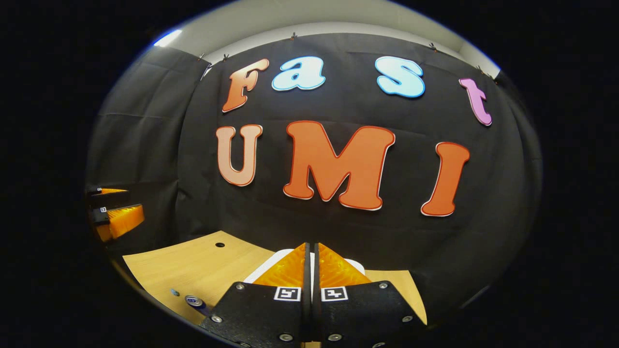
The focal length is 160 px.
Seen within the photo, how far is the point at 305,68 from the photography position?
0.461 meters

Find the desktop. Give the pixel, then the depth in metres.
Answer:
(220, 245), 0.648 metres

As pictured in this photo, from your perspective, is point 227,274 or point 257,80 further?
point 257,80

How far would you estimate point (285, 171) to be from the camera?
1.795ft

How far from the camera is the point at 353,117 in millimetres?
433

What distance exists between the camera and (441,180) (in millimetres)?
365

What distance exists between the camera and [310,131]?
0.483 metres

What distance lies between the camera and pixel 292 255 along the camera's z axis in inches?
4.55

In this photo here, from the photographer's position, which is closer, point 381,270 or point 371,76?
point 371,76

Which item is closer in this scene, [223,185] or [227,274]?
[227,274]

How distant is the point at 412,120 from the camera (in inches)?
14.52

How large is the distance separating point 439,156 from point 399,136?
157 millimetres

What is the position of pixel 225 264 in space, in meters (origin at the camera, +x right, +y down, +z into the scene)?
(-0.378, 0.432, 0.504)

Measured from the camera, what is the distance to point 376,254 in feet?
1.648

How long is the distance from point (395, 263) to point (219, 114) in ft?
3.808

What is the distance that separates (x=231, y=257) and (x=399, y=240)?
730 mm

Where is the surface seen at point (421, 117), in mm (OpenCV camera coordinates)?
(346, -215, 355)

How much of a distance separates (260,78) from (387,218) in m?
0.823
